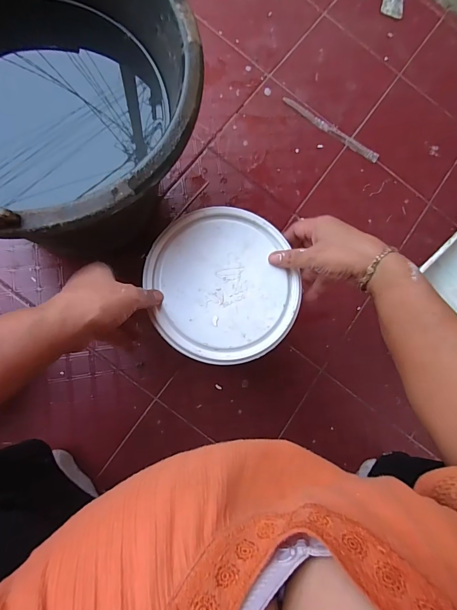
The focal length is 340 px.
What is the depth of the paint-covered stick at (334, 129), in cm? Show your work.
Edges: (282, 99), (377, 160)
Real span ≈ 21.6 cm
Apparent span = sqrt((377 - 282)^2 + (160 - 99)^2) = 113 px
Depth = focal length * real span / apparent span = 340 * 21.6 / 113 = 65.0 cm
